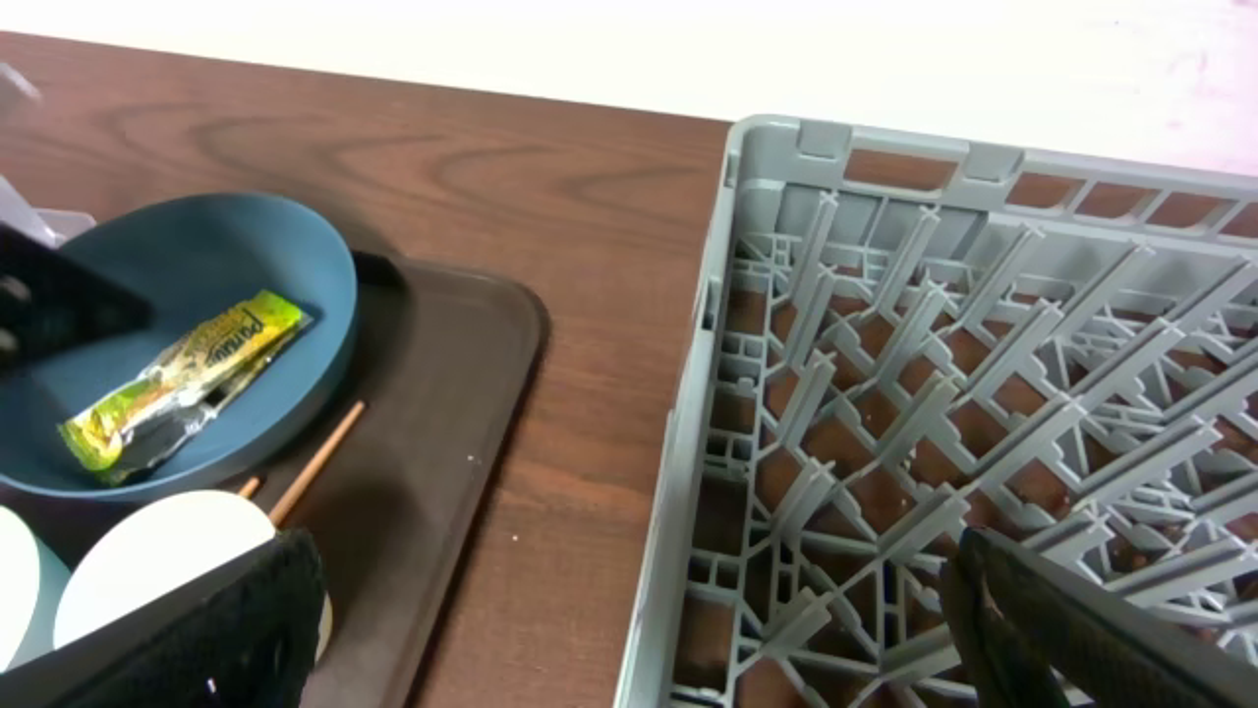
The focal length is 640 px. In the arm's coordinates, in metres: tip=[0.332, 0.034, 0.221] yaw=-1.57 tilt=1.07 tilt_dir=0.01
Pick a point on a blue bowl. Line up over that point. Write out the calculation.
Blue bowl: at (199, 248)
Where the gripper would land: below the image
Error right in the image ~ -0.278 m
Error up in the image ~ 0.263 m
Image right, in the arm's axes = (cos(yaw), sin(yaw)) = (cos(-1.57), sin(-1.57)) = (0.001, -1.000)
Image up, in the arm's axes = (-sin(yaw), cos(yaw)) = (1.000, 0.001)
Move = error right * image right + error up * image up = -0.278 * (0.001, -1.000) + 0.263 * (1.000, 0.001) = (0.263, 0.278) m
Goal = tip + move = (0.332, 0.034) + (0.263, 0.278) = (0.595, 0.312) m
Length of the move = sqrt(0.263**2 + 0.278**2) = 0.383 m
Lined up before the move (within 0.02 m)? 0.383 >= 0.02, so no
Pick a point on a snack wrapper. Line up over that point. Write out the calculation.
Snack wrapper: at (142, 421)
Where the gripper would land: below the image
Error right in the image ~ -0.264 m
Error up in the image ~ 0.141 m
Image right, in the arm's axes = (cos(yaw), sin(yaw)) = (cos(-1.57), sin(-1.57)) = (0.001, -1.000)
Image up, in the arm's axes = (-sin(yaw), cos(yaw)) = (1.000, 0.001)
Move = error right * image right + error up * image up = -0.264 * (0.001, -1.000) + 0.141 * (1.000, 0.001) = (0.141, 0.264) m
Goal = tip + move = (0.332, 0.034) + (0.141, 0.264) = (0.473, 0.298) m
Length of the move = sqrt(0.141**2 + 0.264**2) = 0.299 m
Lined up before the move (within 0.02 m)? 0.299 >= 0.02, so no
